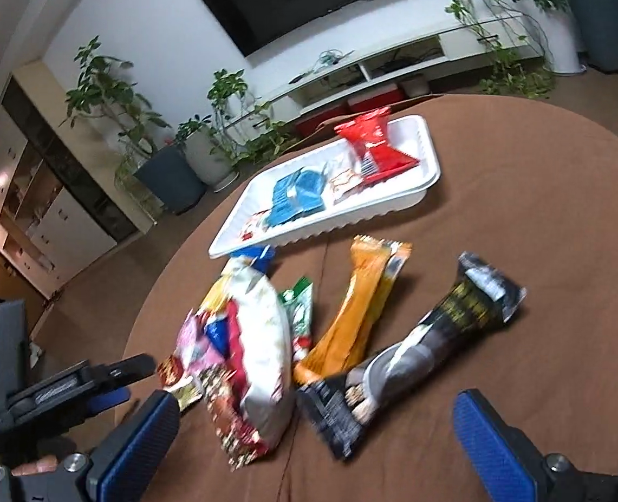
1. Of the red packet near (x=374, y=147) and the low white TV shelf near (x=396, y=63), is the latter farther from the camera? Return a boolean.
True
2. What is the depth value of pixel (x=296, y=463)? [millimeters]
Roughly 178mm from the viewpoint.
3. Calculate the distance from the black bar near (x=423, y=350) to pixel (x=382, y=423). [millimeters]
Estimated: 53mm.
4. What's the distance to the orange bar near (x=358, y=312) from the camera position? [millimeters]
About 213mm.
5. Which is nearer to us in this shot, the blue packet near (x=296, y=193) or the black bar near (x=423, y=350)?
The black bar is in front.
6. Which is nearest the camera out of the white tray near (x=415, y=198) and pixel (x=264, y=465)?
pixel (x=264, y=465)
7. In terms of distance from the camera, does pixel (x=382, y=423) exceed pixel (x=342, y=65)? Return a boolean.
False
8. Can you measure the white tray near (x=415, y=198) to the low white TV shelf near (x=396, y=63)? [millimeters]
Looks like 2058mm.
